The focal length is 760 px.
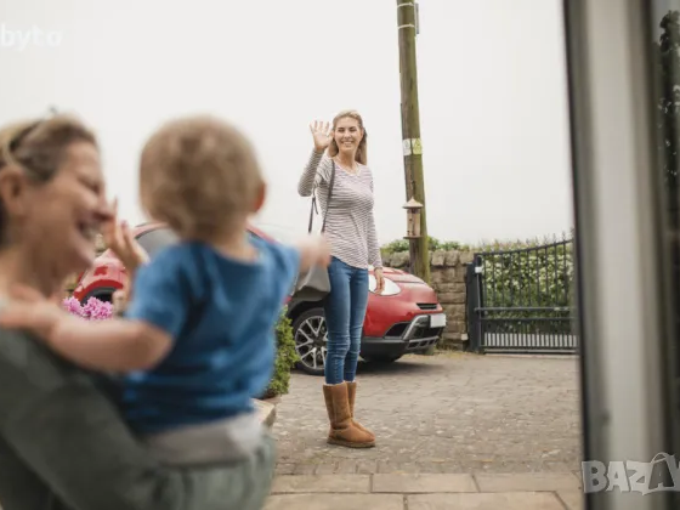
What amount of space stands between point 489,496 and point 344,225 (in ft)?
4.59

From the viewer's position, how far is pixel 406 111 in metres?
8.57

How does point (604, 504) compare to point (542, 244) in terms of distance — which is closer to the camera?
point (604, 504)

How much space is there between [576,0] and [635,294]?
537mm

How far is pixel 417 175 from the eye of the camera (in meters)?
8.58

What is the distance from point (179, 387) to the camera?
825 mm

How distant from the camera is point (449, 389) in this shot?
5.49 m

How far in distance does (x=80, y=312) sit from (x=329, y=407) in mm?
1216

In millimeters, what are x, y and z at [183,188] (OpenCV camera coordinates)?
(-165, -70, 804)

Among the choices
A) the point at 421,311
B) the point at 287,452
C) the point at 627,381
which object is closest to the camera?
the point at 627,381

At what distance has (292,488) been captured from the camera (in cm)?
275

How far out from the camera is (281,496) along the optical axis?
2661 millimetres

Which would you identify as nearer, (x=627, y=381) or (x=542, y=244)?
(x=627, y=381)

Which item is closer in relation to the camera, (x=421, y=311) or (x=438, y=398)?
(x=438, y=398)

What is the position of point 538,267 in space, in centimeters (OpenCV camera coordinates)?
(229, 15, 884)

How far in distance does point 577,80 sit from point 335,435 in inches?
97.7

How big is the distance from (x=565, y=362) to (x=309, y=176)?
4.84 m

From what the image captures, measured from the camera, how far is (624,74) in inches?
54.1

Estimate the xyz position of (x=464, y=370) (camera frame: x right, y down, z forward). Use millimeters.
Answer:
(1087, 1013, 6692)

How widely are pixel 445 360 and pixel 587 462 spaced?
628 centimetres

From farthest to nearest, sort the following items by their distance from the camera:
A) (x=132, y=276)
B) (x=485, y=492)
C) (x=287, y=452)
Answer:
1. (x=287, y=452)
2. (x=485, y=492)
3. (x=132, y=276)

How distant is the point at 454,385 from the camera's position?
224 inches

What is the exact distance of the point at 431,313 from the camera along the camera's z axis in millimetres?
6319
